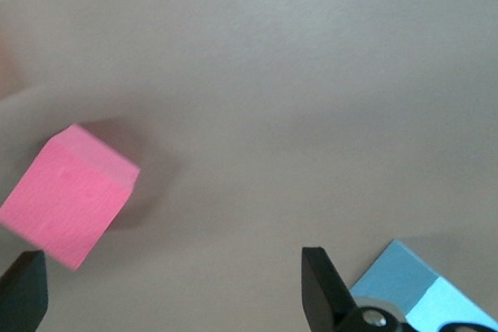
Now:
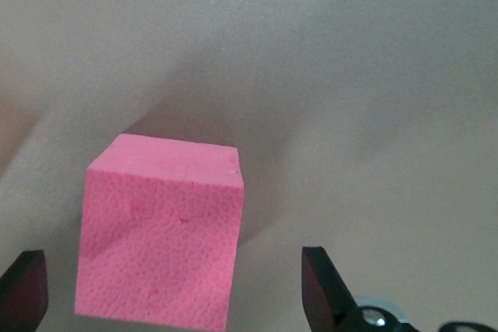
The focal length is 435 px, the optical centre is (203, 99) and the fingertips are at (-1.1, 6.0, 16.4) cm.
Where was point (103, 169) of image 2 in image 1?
[58, 143]
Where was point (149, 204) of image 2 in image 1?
[74, 176]
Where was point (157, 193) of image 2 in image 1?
[81, 172]
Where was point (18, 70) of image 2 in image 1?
[31, 51]
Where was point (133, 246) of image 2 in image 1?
[51, 195]
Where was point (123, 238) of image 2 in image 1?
[48, 188]
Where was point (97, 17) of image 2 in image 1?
[99, 47]
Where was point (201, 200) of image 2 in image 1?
[105, 188]
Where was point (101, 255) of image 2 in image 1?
[29, 191]
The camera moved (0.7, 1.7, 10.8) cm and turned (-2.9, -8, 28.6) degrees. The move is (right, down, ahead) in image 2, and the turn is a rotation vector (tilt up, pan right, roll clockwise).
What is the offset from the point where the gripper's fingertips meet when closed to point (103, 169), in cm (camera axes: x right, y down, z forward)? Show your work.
In image 1: (58, 143)
Lens distortion: small
With the camera's turn undone = (58, 143) rotated by (2.9, 8, -28.6) degrees = (153, 168)
Shift in x = 153 - 103 = 50 px
Pixels from centre = 153 - 203 = -50 px
Depth = (focal length × move right - pixels from centre × move ahead) / shift = (435 × 0.7 - (-50) × 10.8) / 50 = (304.5 - (-540)) / 50 = 844.5 / 50 = 16.9 cm
Right of the camera = (x - centre x) × depth / focal length = (103 - 203) × 16.9 / 435 = -3.9 cm
Down from the camera = (y - centre y) × depth / focal length = (169 - 99) × 16.9 / 435 = 2.7 cm
From the fingertips = (right, down, depth) - fingertips = (-3.9, 2.7, 16.9) - (-1.1, 6.0, 16.4) = (-2.8, -3.3, 0.5) cm
Between the fingers? no
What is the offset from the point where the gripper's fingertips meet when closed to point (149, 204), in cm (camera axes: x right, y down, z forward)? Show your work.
In image 1: (74, 176)
Lens distortion: small
With the camera's turn undone = (74, 176) rotated by (2.9, 8, -28.6) degrees = (181, 189)
Shift in x = 181 - 149 = 32 px
Pixels from centre = 181 - 203 = -22 px
Depth = (focal length × move right - pixels from centre × move ahead) / shift = (435 × 0.7 - (-22) × 10.8) / 32 = (304.5 - (-237.6)) / 32 = 542.1 / 32 = 16.9 cm
Right of the camera = (x - centre x) × depth / focal length = (149 - 203) × 16.9 / 435 = -2.1 cm
Down from the camera = (y - centre y) × depth / focal length = (204 - 99) × 16.9 / 435 = 4.1 cm
From the fingertips = (right, down, depth) - fingertips = (-2.1, 4.1, 16.9) - (-1.1, 6.0, 16.4) = (-1.0, -1.9, 0.5) cm
Between the fingers? no
